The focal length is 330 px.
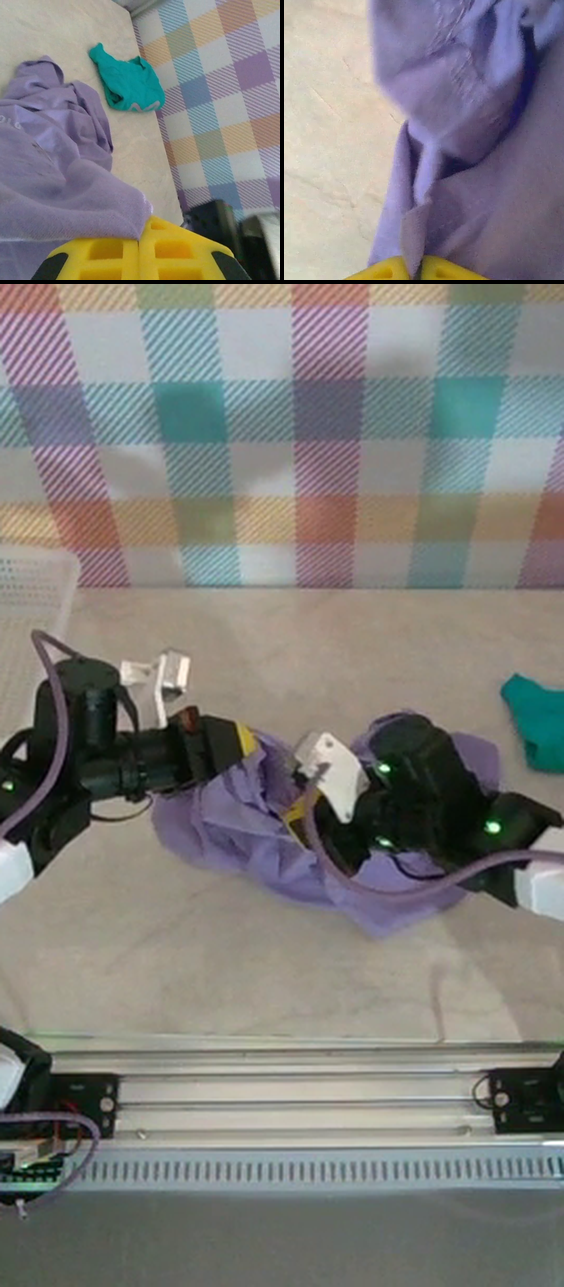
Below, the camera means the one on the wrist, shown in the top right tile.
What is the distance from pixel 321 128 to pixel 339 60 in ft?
0.349

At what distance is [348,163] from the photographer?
0.341 meters

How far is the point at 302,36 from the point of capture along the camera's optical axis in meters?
0.452

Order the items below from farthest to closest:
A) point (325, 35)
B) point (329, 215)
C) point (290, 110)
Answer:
1. point (325, 35)
2. point (290, 110)
3. point (329, 215)

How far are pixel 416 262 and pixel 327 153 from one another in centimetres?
28.5

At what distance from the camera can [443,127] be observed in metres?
0.099

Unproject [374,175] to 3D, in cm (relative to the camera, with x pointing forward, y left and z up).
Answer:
(33.2, 5.0, -3.6)

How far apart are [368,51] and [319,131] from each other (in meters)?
0.132

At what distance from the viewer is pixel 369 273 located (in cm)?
7.9

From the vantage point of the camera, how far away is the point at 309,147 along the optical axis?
0.354m

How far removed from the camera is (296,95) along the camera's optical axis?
1.296 feet

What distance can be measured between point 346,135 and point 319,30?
18.5 cm

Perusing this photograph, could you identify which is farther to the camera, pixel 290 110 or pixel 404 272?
pixel 290 110

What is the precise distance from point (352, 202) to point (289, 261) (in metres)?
0.077

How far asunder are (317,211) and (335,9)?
309 millimetres

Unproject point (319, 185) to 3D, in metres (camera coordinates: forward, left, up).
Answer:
(0.329, 0.105, -0.046)

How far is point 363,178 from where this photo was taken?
13.03 inches

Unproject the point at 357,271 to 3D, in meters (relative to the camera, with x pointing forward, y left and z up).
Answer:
(0.282, 0.058, -0.114)

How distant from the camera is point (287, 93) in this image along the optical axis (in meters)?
0.398

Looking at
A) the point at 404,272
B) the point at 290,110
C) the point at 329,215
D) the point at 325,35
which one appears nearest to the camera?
the point at 404,272

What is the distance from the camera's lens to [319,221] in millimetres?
308
